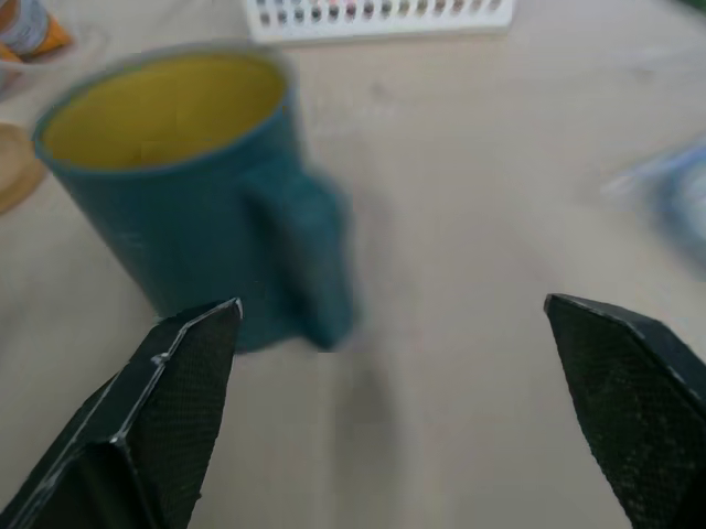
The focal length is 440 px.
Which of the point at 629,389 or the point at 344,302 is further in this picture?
the point at 344,302

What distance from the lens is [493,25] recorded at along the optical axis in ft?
1.08

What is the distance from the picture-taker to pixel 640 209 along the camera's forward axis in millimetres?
191

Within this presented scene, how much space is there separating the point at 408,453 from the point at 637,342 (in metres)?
0.08

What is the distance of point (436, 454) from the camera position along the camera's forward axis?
0.13 meters

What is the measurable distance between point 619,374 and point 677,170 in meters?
0.19

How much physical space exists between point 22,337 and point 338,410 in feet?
0.43

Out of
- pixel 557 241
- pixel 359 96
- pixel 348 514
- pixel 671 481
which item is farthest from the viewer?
pixel 359 96

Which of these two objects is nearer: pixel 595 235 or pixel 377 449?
pixel 377 449

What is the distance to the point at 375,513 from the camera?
12.3 cm

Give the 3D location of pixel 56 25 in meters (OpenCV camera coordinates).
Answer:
(-0.234, -0.193, 0.348)

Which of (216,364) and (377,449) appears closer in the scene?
(216,364)

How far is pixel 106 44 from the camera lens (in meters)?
0.35

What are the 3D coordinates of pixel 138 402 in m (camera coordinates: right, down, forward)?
(-0.029, 0.019, 0.060)

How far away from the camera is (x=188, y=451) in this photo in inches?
2.76

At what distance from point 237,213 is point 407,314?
7.5cm

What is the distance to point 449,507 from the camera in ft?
0.40

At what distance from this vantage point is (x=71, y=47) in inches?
13.68

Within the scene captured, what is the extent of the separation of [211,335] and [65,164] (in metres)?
0.07

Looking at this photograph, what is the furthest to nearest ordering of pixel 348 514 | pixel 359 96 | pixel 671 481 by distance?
pixel 359 96
pixel 348 514
pixel 671 481

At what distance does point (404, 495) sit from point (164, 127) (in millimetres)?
146

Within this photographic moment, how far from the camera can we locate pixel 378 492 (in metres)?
0.13

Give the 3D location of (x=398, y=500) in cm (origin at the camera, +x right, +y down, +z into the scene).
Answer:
(1.5, 6.8, 12.4)
